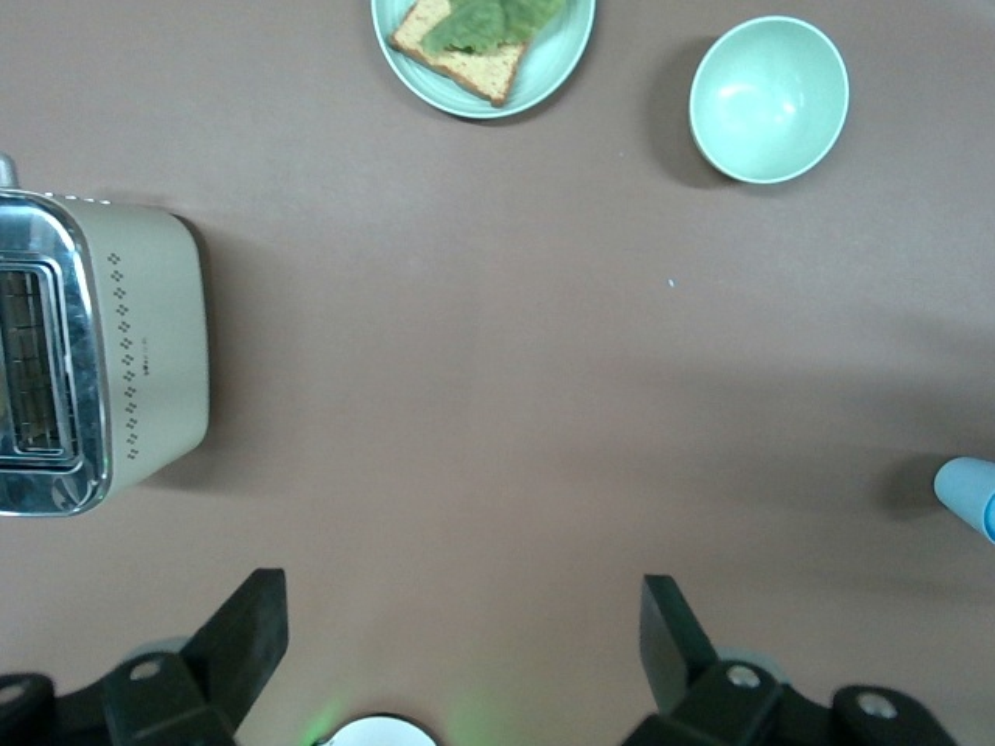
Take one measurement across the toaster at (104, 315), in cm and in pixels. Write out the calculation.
Actual span: about 24.3 cm
Edges: (104, 201), (104, 499)
Span in the image = 499 - 201 = 298 px
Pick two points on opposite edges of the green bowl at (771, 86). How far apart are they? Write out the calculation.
Actual span: about 13.4 cm
Edges: (691, 99), (848, 99)
Span in the image = 848 - 691 = 157 px
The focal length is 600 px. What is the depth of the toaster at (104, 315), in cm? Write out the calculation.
Distance from the camera = focal length * actual span / span in the image = 600 * 24.3 / 298 = 48.9 cm
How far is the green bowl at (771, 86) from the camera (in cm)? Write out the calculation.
Distance from the camera = focal length * actual span / span in the image = 600 * 13.4 / 157 = 51.2 cm
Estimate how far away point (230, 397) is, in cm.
63.4
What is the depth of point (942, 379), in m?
0.611
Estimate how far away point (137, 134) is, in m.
0.585
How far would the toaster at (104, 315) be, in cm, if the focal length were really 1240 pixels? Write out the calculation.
Distance from the camera = focal length * actual span / span in the image = 1240 * 24.3 / 298 = 101.1 cm
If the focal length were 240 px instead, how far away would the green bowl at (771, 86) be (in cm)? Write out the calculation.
Distance from the camera = focal length * actual span / span in the image = 240 * 13.4 / 157 = 20.5 cm
